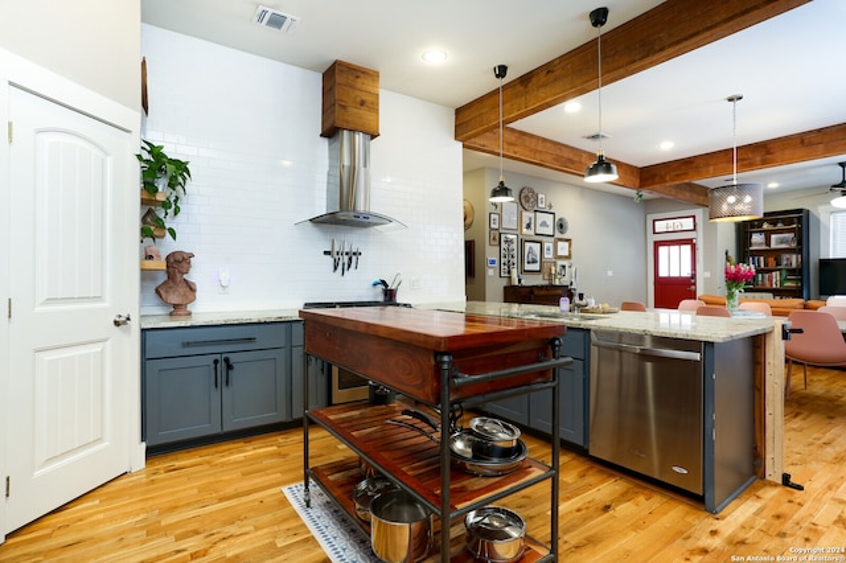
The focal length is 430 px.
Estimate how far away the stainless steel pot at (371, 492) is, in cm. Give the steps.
Opposite edges: (385, 478), (356, 516)
Physical size ≈ 21.4 cm
Size in pixels = sqrt((385 - 356)^2 + (516 - 478)^2) = 48 px
Depth = focal length * physical size / size in pixels = 430 * 21.4 / 48 = 191.7 cm
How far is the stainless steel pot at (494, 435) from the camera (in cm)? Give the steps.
Opposite edges: (471, 433), (521, 433)
Physical size ≈ 19.4 cm
Size in pixels = 521 - 471 = 50 px
Depth = focal length * physical size / size in pixels = 430 * 19.4 / 50 = 166.8 cm
